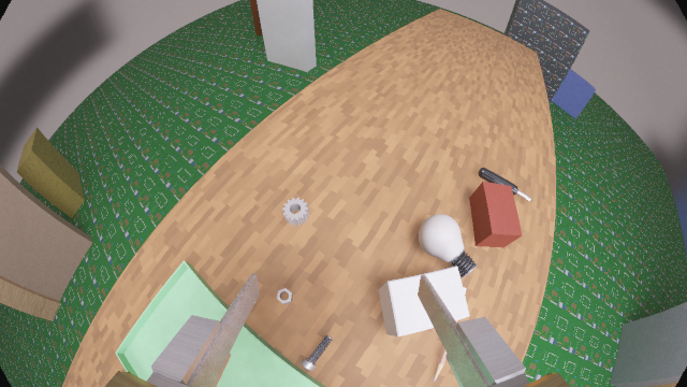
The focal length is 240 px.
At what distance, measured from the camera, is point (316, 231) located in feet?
0.96

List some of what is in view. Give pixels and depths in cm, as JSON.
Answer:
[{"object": "gear", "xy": [293, 208], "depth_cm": 30.1}, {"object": "nut", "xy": [280, 294], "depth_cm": 24.6}, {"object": "bulb", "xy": [446, 242], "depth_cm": 24.0}, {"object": "bolt", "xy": [317, 354], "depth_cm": 20.9}, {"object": "screwdriver", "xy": [497, 180], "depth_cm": 32.3}, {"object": "block", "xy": [409, 305], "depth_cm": 19.4}]

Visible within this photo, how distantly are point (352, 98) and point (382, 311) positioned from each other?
367 mm

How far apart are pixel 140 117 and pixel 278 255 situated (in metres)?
2.10

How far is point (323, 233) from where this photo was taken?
0.960 feet

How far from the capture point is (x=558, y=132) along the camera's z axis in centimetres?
140.3

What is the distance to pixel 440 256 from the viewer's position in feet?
0.82

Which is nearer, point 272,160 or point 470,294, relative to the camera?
point 470,294

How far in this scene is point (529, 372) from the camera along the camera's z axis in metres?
0.60

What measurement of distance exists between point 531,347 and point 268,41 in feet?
8.14

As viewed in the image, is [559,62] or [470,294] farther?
[559,62]

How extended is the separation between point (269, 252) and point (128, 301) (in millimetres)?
247

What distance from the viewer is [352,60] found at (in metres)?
0.52

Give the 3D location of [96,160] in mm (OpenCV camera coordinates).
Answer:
(-2026, -268, 1189)

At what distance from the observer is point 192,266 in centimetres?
26.2

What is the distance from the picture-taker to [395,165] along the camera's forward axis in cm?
35.0

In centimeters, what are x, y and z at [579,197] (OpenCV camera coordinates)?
(162.0, 2.6, 107.3)

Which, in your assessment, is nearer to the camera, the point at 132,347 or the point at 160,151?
the point at 132,347
